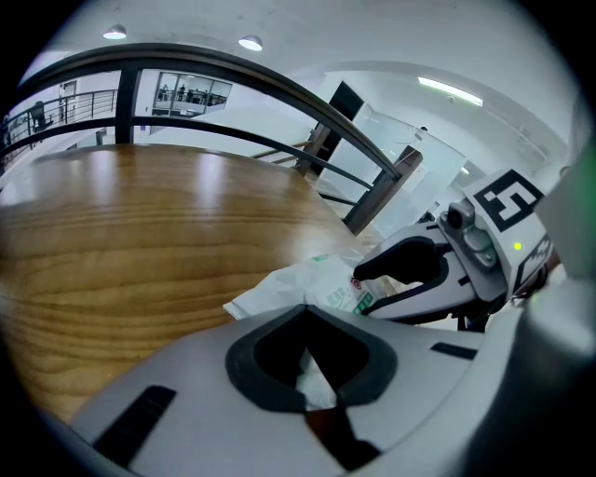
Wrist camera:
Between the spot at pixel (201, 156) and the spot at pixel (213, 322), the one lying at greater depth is the spot at pixel (201, 156).
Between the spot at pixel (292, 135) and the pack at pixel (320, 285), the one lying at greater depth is the spot at pixel (292, 135).
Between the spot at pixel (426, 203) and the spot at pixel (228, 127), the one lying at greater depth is the spot at pixel (426, 203).
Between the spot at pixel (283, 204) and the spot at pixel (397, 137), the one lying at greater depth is the spot at pixel (397, 137).
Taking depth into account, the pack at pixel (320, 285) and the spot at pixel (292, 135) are 230.2 centimetres apart.
